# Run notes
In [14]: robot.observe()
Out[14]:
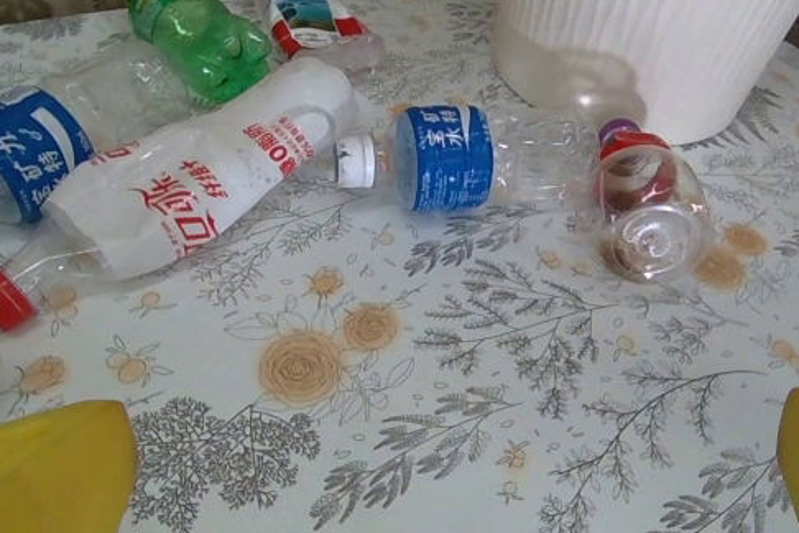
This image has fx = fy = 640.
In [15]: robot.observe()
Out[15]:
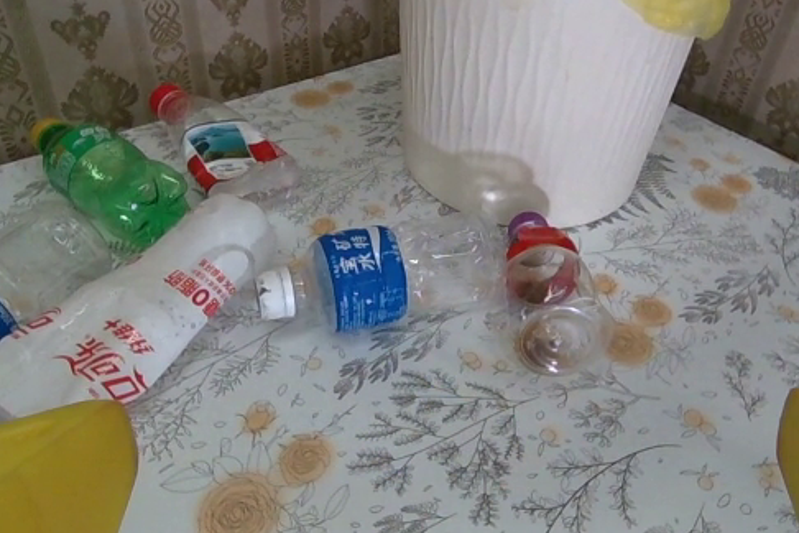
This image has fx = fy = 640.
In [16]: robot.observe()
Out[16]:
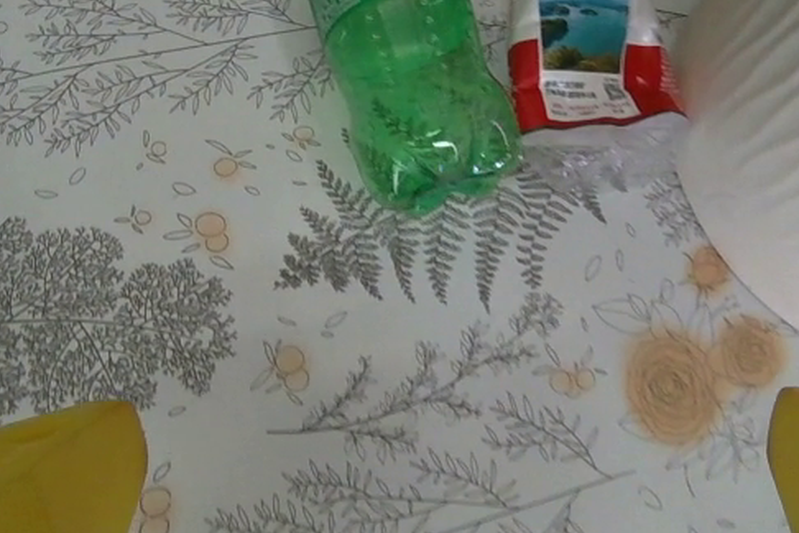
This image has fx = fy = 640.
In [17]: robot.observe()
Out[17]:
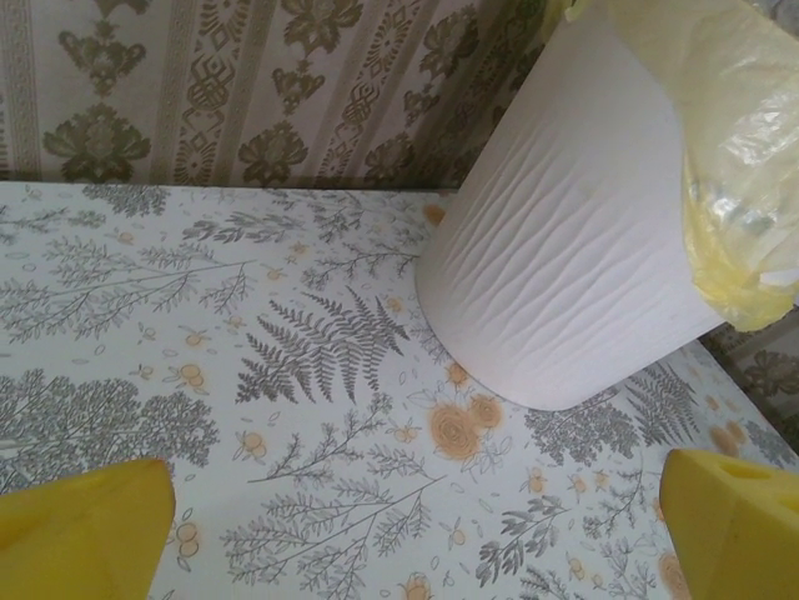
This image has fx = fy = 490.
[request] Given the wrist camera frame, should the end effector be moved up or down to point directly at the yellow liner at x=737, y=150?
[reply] up
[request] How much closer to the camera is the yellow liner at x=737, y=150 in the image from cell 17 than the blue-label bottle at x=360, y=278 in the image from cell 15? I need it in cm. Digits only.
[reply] 15
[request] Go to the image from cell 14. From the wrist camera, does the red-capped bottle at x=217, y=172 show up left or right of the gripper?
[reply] left
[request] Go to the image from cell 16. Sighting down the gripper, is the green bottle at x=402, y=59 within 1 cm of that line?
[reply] No
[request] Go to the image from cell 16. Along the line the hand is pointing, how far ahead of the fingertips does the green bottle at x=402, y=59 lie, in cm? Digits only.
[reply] 15
